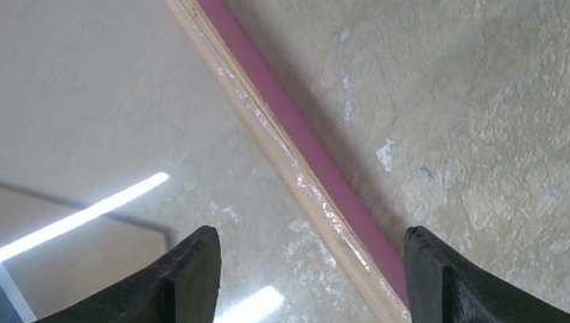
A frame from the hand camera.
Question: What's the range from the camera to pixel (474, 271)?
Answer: 10.5 centimetres

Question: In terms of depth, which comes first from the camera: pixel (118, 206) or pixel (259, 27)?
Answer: pixel (259, 27)

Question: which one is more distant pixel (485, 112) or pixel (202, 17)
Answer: pixel (202, 17)

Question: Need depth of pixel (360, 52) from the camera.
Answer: 20.8 centimetres

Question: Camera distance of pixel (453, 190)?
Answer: 19.9 centimetres

